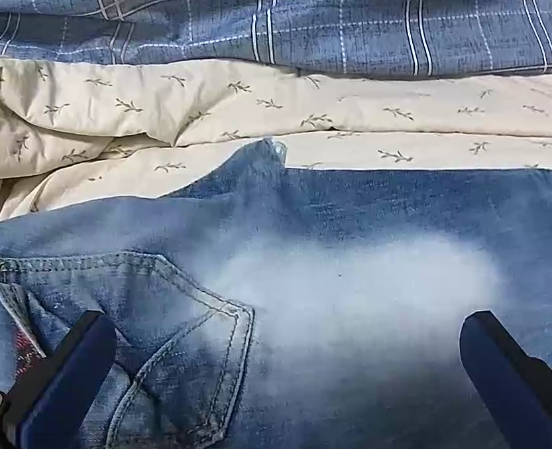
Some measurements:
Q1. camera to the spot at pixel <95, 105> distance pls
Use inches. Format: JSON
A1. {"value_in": 12.6}

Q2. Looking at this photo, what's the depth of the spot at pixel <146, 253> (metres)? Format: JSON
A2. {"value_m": 0.208}

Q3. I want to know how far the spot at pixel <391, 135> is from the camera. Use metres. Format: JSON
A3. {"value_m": 0.316}

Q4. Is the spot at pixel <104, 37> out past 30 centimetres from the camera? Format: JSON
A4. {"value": true}

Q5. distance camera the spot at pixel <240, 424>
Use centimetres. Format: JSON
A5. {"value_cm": 15.1}

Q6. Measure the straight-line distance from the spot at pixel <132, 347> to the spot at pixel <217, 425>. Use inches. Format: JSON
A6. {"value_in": 2.0}

